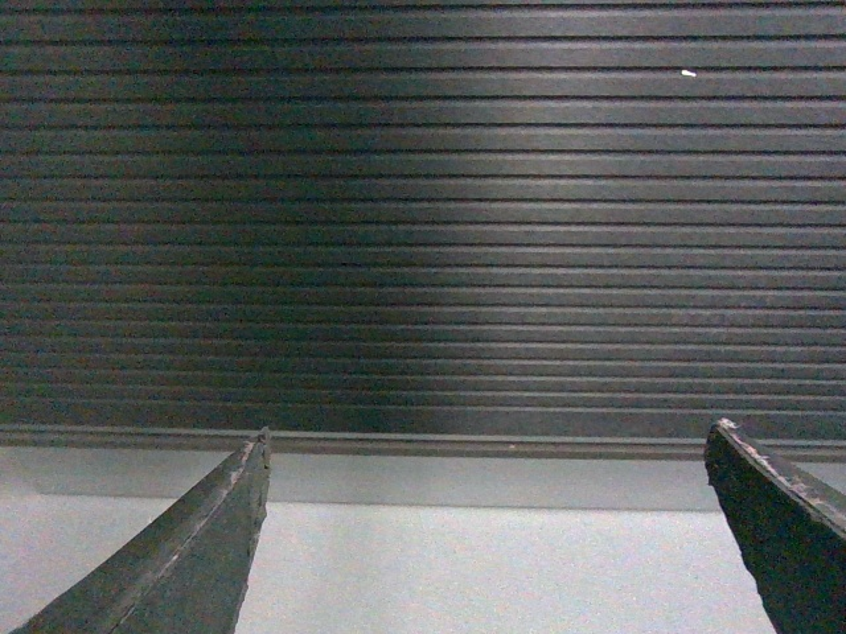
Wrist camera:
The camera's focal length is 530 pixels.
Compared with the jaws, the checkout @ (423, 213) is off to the left.
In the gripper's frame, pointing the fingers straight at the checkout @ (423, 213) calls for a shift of 1 inch to the left and 4 inches down.
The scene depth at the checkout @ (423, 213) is 20 inches.
